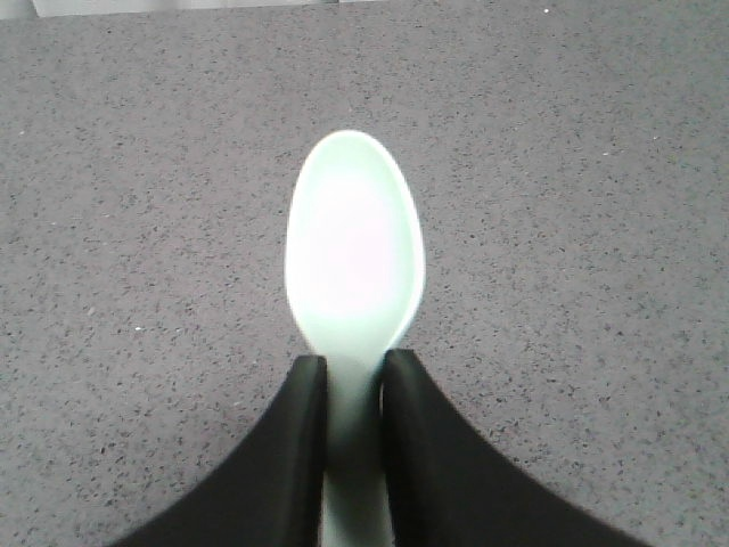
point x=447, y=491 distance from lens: 2.7 inches.
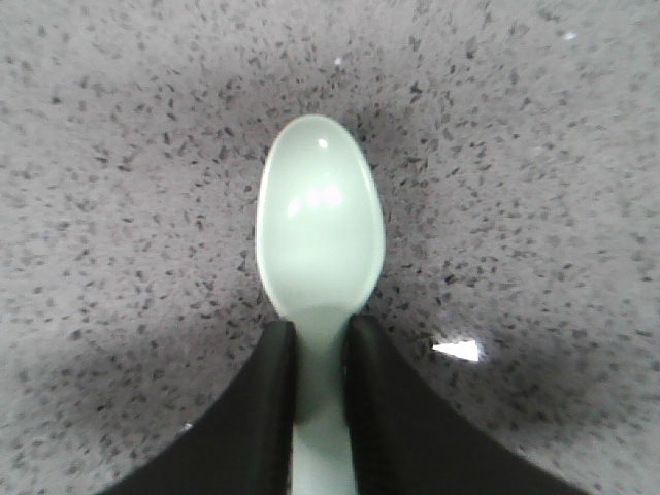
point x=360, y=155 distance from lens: 5.1 inches.
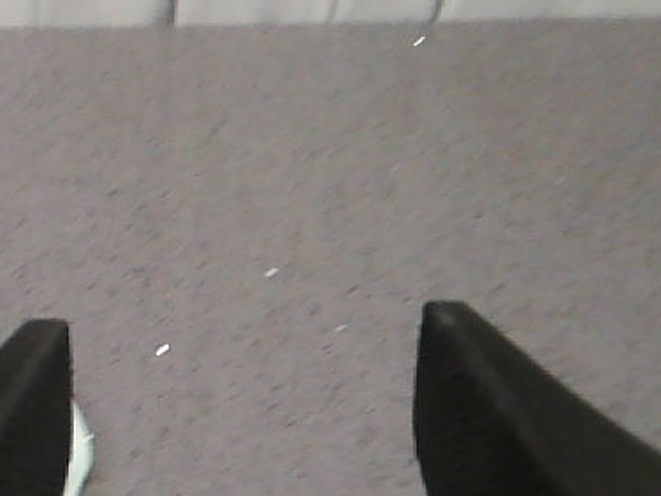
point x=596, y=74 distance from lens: 30.8 inches.
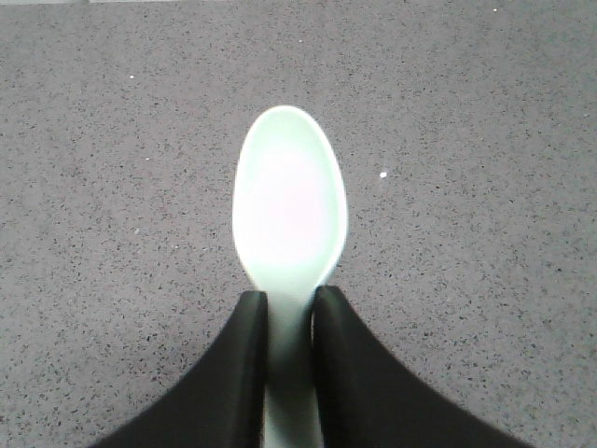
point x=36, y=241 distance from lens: 14.4 inches.
